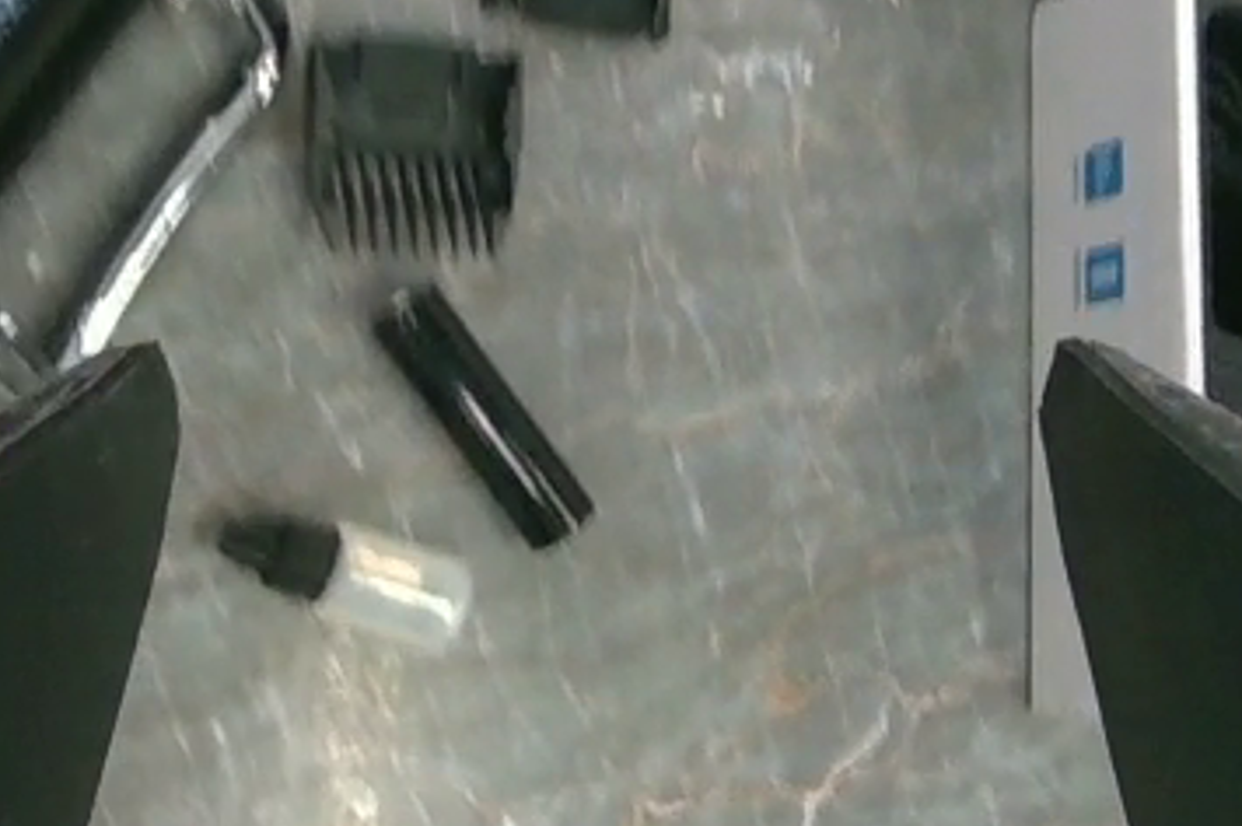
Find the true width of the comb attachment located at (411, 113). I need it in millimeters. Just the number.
49
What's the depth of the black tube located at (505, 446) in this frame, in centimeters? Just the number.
34.3
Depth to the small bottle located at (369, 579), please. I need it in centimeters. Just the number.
32.1
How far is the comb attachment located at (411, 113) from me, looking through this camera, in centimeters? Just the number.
35.2
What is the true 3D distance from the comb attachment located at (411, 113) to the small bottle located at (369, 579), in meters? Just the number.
0.105
